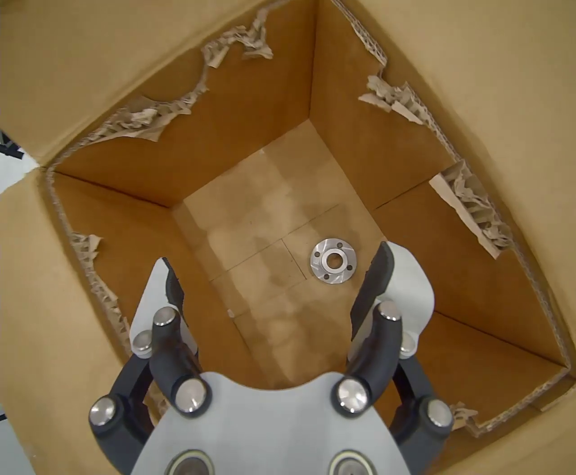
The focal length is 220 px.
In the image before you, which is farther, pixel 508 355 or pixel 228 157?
pixel 228 157

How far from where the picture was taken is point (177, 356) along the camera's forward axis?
0.067 m

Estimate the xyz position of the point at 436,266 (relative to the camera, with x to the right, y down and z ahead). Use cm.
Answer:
(13.6, 2.5, 19.2)

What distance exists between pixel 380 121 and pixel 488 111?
2.50 inches

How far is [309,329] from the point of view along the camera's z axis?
27.3 cm

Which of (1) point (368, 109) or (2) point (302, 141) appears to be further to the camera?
(2) point (302, 141)

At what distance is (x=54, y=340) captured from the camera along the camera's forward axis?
13.5cm

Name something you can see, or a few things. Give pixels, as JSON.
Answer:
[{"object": "ring", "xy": [334, 260]}]

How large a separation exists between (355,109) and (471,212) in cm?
11.3

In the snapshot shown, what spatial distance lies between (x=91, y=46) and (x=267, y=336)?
30.4 centimetres

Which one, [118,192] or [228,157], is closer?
[118,192]

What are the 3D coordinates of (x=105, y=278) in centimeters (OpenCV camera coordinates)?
(-12.6, 2.8, 15.0)

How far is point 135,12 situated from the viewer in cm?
11.0

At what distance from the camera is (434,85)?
0.109 meters

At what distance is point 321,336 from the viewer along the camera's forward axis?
27.1cm

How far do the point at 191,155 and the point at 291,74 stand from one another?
12.1 centimetres

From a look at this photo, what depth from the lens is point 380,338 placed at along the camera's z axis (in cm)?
7.0

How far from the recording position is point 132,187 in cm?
21.0
